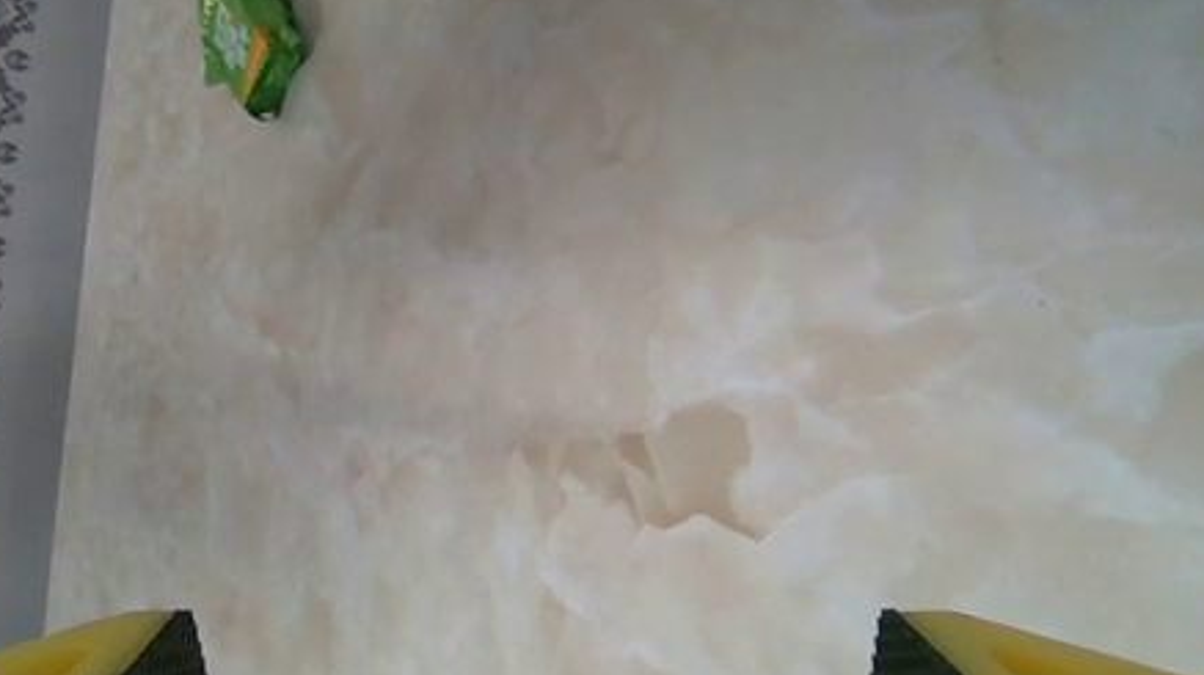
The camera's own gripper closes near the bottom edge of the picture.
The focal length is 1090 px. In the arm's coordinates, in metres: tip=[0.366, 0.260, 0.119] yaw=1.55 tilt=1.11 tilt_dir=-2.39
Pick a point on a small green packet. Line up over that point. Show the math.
Small green packet: pixel (254, 50)
Where the gripper would land: (1145, 604)
Offset right in the image ≈ -0.292 m
Offset up in the image ≈ 0.188 m
Image right, in the arm's axes = (cos(yaw), sin(yaw)) = (cos(1.55), sin(1.55)) = (0.021, 1.000)
Image up, in the arm's axes = (-sin(yaw), cos(yaw)) = (-1.000, 0.021)
Move = offset right × image right + offset up × image up = -0.292 × (0.021, 1.000) + 0.188 × (-1.000, 0.021) = (-0.194, -0.288) m
Goal = tip + move = (0.366, 0.260) + (-0.194, -0.288) = (0.172, -0.028) m
Distance to move = √((-0.194)² + (-0.288)²) = 0.347 m
Lined up to begin with (within 0.02 m)? 0.347 ≥ 0.02, so no
